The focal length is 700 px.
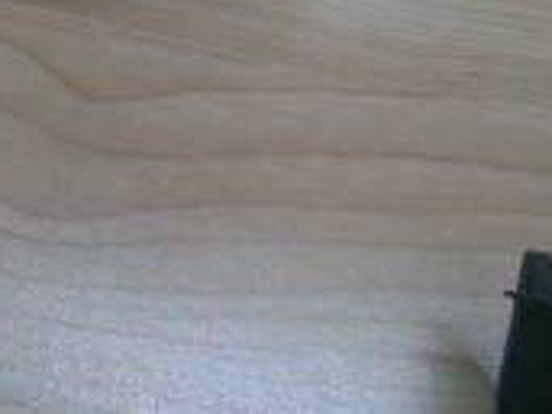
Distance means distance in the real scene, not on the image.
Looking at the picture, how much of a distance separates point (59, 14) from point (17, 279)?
55mm

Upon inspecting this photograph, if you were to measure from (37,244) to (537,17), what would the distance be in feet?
0.342

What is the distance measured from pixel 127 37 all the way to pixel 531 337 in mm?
85

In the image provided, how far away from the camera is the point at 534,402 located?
3.45 inches

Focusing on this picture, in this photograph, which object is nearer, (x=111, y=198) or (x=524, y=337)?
(x=524, y=337)

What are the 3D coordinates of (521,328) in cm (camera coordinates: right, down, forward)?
(2.8, 1.4, 8.9)

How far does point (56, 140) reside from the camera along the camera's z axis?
116 millimetres

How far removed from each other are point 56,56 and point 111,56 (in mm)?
10

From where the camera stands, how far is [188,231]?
112 millimetres

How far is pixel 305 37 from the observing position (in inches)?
5.38

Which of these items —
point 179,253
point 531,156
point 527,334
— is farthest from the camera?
point 531,156

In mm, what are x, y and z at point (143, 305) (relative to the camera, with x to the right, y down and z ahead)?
(-20, 15, 104)

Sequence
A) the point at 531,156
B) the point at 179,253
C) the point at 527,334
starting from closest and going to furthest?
1. the point at 527,334
2. the point at 179,253
3. the point at 531,156

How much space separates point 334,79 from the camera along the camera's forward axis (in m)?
0.133

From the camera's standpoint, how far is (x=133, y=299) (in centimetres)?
10.4

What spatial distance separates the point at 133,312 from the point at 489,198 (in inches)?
2.43

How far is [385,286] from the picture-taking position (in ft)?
0.372

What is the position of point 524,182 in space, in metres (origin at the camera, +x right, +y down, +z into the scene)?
(0.040, -0.004, 0.128)

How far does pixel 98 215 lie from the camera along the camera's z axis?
0.362 feet

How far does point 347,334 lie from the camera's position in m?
0.108

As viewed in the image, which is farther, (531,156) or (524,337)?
(531,156)
